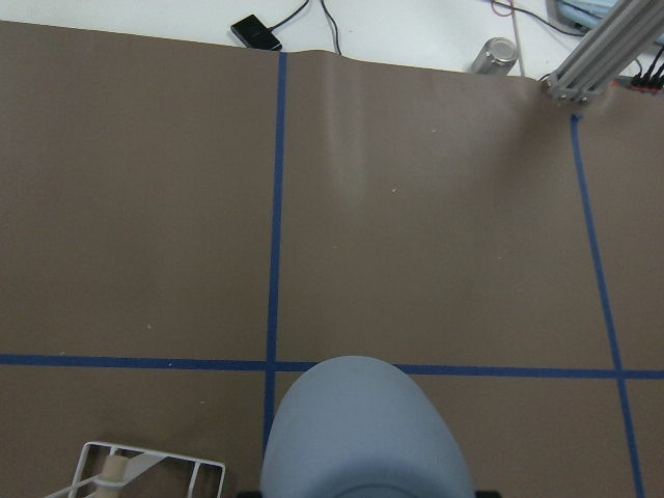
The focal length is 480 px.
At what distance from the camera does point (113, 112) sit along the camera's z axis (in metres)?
0.561

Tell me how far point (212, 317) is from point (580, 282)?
0.436 meters

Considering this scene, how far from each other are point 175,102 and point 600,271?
55.5 centimetres

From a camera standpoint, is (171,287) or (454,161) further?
(454,161)

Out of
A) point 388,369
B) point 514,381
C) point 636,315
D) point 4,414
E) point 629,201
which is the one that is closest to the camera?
point 388,369

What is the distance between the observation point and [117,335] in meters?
0.492

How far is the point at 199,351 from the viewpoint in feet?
1.637

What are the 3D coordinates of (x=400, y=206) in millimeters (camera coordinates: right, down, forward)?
(83, -53, 579)

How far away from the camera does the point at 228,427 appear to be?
0.482m

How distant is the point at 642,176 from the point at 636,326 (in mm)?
207

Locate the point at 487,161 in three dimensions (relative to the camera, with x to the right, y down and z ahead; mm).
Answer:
(198, -115, 614)

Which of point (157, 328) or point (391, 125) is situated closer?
point (157, 328)

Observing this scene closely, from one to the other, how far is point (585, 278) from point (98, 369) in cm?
55.9

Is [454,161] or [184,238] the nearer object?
[184,238]

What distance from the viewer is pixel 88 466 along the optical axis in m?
0.454

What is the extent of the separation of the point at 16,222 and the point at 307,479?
49.9 cm

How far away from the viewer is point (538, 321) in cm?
56.2

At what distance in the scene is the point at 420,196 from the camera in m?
0.587

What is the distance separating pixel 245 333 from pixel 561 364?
35.9 cm

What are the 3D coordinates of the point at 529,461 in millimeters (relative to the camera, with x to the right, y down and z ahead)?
(211, 224, 513)

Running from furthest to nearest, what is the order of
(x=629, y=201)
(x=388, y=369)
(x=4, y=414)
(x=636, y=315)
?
(x=629, y=201)
(x=636, y=315)
(x=4, y=414)
(x=388, y=369)

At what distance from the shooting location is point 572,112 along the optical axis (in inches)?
25.78

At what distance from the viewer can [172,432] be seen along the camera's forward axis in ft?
1.553
